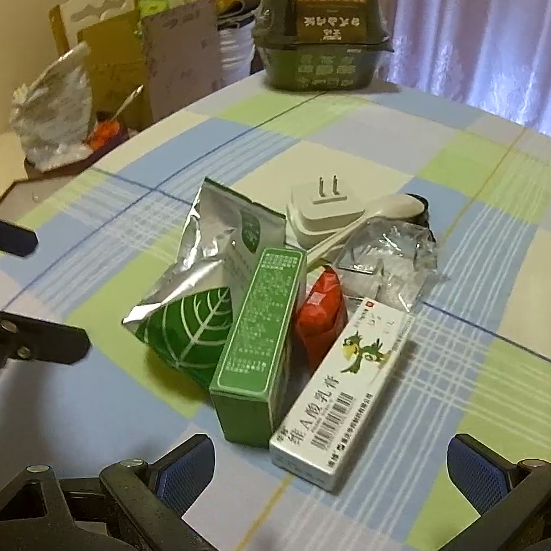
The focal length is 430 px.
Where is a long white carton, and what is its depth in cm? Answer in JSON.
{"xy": [313, 442], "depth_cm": 22.4}
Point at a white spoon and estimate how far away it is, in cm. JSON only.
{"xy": [396, 204], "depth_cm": 36.4}
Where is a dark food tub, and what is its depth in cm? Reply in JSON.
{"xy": [320, 36], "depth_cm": 50.0}
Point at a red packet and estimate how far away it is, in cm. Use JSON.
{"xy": [320, 319], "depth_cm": 26.4}
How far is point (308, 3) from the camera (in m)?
0.462
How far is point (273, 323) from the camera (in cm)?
23.7
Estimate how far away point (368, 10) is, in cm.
48.7
